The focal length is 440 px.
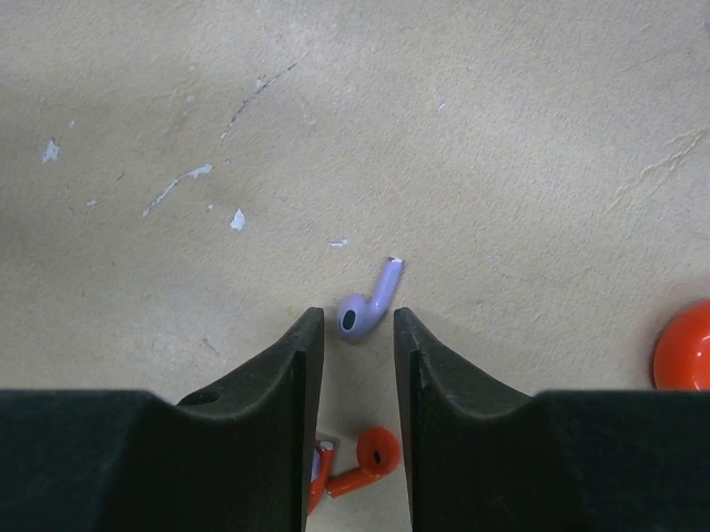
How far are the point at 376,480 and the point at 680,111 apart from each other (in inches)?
6.65

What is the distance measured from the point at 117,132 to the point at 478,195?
130 mm

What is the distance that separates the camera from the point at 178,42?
0.493 ft

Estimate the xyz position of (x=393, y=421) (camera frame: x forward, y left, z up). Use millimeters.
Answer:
(160, -11, -55)

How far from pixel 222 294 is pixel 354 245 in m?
0.051

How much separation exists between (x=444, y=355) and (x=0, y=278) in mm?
163

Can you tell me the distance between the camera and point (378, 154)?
0.500 ft

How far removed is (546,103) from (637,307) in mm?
80

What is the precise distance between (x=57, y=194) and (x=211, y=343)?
3.03 inches

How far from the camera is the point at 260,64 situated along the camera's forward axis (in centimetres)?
15.0

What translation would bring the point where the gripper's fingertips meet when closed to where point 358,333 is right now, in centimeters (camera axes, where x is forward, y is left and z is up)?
(0.5, 0.0, -0.6)

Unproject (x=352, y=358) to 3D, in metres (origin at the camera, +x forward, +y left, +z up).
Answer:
(0.158, 0.004, -0.031)

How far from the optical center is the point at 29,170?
0.507 feet

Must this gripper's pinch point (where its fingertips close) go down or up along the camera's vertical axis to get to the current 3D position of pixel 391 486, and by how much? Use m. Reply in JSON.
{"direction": "down", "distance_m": 0.064}

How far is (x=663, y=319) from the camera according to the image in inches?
6.13

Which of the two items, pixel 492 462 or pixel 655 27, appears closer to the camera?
pixel 492 462

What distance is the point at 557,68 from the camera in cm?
14.9

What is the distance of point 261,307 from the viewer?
6.19 inches

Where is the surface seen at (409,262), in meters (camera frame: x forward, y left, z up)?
(0.155, -0.017, 0.003)

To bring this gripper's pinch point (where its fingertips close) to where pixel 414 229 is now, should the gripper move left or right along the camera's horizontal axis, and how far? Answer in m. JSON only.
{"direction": "right", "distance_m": 0.019}

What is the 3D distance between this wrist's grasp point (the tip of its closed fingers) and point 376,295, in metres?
0.011

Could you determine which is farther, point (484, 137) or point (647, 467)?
point (484, 137)

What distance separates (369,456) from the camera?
0.156 metres

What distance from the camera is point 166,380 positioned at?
0.525ft

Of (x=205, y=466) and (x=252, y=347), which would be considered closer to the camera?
(x=205, y=466)
